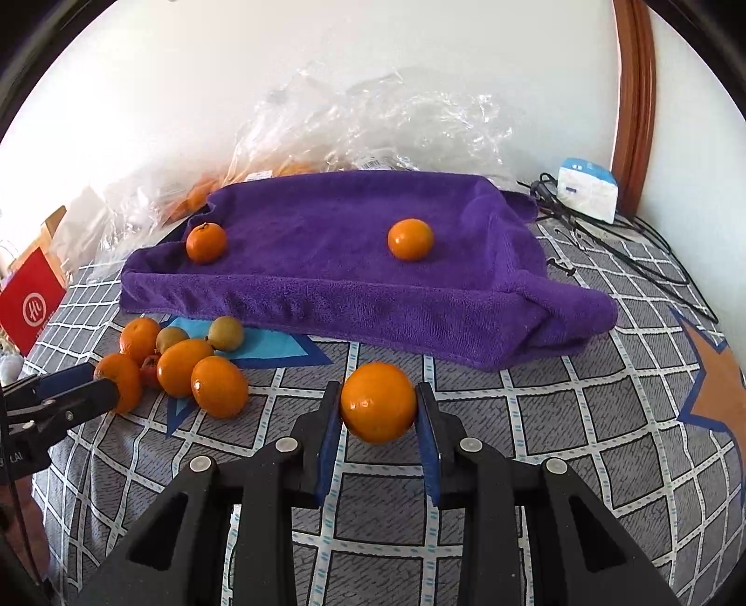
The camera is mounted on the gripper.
Query: How wide is the round orange tangerine @ (379, 408) where the fingers would close on it?
Result: approximately 29 millimeters
Query: What's farther from the viewpoint: the purple terry towel @ (355, 261) or the round orange tangerine @ (379, 408)?
Result: the purple terry towel
Query: Please determine how far apart the purple terry towel @ (355, 261) and the round orange tangerine @ (379, 408) are.
Result: approximately 145 millimeters
